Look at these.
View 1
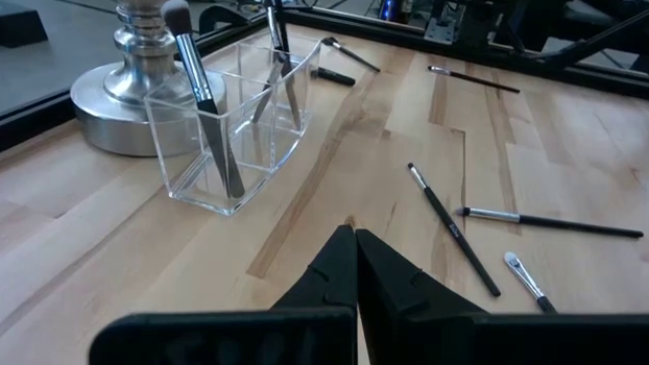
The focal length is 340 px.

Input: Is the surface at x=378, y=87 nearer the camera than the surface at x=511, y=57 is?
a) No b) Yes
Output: b) Yes
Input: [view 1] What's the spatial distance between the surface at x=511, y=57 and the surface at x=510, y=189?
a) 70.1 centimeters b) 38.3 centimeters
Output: b) 38.3 centimeters
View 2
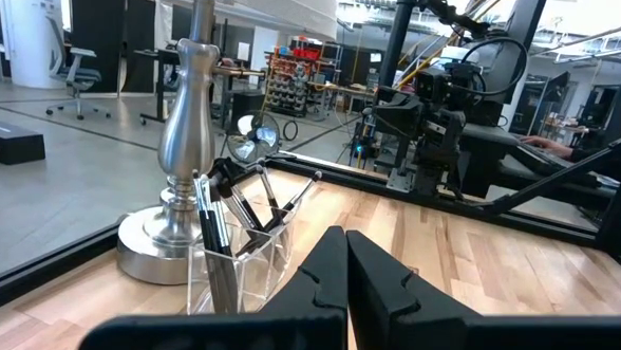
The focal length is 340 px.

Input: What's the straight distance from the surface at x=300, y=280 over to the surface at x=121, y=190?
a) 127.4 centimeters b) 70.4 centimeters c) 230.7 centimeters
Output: c) 230.7 centimeters
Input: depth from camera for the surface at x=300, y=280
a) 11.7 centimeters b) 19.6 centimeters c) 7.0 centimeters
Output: c) 7.0 centimeters
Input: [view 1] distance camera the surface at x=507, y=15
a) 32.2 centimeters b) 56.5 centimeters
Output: b) 56.5 centimeters
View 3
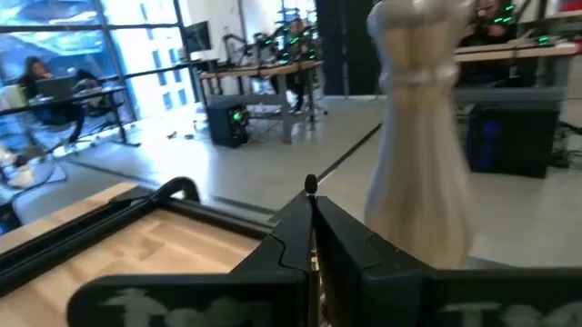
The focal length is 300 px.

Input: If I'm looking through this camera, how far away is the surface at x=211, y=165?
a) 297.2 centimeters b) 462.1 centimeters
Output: a) 297.2 centimeters
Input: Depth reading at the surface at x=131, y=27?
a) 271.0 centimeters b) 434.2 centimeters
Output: b) 434.2 centimeters
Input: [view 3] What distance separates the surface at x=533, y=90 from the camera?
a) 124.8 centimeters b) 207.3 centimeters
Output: b) 207.3 centimeters
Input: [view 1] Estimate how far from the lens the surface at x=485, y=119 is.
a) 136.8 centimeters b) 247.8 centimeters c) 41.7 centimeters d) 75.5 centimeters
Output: c) 41.7 centimeters
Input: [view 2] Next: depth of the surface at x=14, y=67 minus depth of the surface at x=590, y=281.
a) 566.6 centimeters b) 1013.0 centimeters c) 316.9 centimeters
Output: c) 316.9 centimeters
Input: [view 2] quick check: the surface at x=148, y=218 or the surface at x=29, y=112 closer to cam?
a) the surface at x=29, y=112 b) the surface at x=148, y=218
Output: b) the surface at x=148, y=218
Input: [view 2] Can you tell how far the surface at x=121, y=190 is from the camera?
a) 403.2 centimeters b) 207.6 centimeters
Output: b) 207.6 centimeters
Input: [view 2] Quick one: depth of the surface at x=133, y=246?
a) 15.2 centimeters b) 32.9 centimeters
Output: b) 32.9 centimeters
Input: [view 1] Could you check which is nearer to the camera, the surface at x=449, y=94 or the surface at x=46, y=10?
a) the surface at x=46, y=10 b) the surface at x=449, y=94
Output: b) the surface at x=449, y=94
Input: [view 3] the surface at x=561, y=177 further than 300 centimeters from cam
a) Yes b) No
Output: b) No
